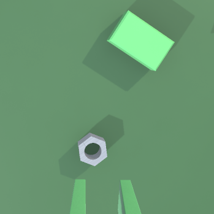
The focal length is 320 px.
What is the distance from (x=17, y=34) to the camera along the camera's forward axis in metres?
0.213

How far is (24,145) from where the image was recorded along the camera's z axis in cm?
22.7

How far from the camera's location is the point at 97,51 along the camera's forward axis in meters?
0.224

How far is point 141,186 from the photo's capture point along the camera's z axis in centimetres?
24.7

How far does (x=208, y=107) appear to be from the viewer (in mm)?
244

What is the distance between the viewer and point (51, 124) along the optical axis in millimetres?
228

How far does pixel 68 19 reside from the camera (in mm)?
216

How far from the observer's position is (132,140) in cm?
23.9

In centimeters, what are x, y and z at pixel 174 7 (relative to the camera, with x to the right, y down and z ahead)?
(4.8, -7.1, 22.7)

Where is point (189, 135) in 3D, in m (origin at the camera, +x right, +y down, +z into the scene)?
(0.062, 0.021, 0.246)

